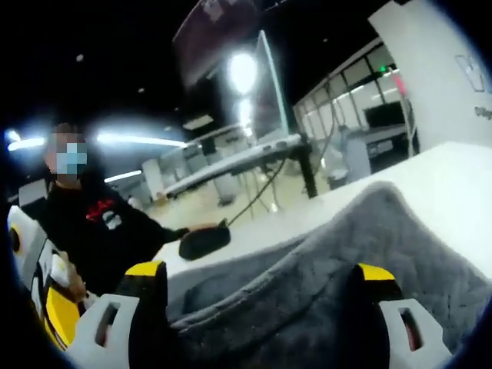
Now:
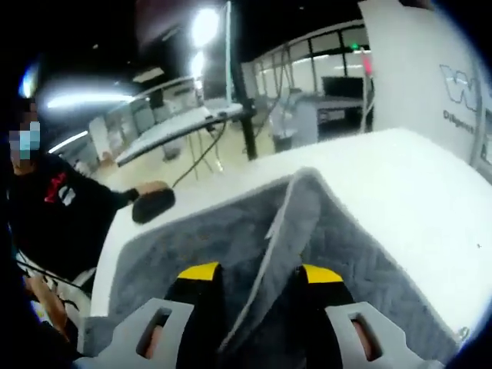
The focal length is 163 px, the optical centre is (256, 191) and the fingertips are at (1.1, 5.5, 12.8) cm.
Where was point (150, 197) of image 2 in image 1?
[201, 233]
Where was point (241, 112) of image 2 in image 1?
[299, 144]
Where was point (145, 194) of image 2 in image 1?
[196, 230]
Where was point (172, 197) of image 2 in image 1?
[227, 236]
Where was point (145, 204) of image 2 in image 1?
[195, 240]
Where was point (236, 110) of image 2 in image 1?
[294, 140]
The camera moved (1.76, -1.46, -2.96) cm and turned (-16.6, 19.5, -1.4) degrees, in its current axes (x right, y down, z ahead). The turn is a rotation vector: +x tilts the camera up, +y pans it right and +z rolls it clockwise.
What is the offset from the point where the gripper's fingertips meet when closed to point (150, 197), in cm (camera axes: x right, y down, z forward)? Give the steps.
Same point in image 1: (201, 233)
Lens distortion: too large to triangulate
Estimated depth ≈ 24.9 cm
Right of the camera ≈ -19.2 cm
Down from the camera ≈ 1.1 cm
From the fingertips = (right, down, depth) − fingertips = (-19.2, 1.1, 24.9) − (1.1, 5.5, 12.8) = (-20.3, -4.4, 12.1) cm
Between the fingers? no
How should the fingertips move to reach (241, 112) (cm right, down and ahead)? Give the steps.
Same point in image 1: (299, 144)
Lens distortion: too large to triangulate
Estimated depth ≈ 29.0 cm
Right of the camera ≈ -2.9 cm
Down from the camera ≈ -15.2 cm
From the fingertips = (right, down, depth) − fingertips = (-2.9, -15.2, 29.0) − (1.1, 5.5, 12.8) = (-4.0, -20.7, 16.2) cm
Between the fingers? no
